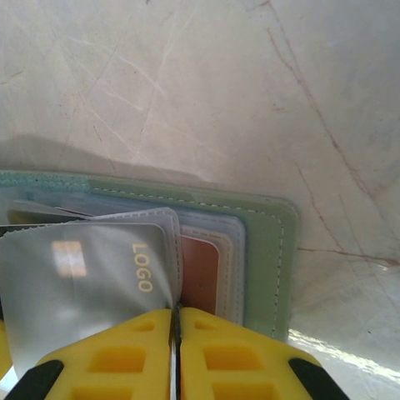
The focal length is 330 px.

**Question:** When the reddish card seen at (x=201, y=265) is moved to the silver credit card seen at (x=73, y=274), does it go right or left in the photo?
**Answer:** left

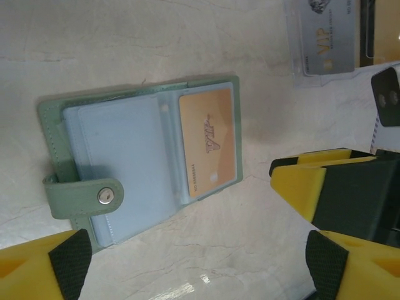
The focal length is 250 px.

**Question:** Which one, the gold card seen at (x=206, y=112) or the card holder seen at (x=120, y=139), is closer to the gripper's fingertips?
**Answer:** card holder

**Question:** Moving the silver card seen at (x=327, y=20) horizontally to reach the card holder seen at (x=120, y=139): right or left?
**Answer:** left

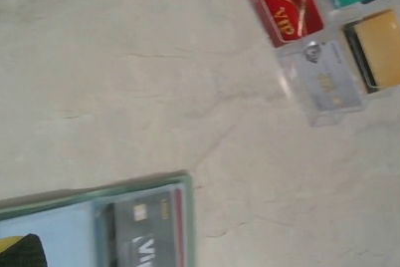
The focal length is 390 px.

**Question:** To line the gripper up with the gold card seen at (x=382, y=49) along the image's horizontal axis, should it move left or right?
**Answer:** right

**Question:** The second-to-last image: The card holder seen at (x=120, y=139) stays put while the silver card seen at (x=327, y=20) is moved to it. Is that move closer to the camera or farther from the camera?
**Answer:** closer

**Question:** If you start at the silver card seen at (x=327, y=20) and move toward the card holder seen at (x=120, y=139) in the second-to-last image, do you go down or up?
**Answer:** down

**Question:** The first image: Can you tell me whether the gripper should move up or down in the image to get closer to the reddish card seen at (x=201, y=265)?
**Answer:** up

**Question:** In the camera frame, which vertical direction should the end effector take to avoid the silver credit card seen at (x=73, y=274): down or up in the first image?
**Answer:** down

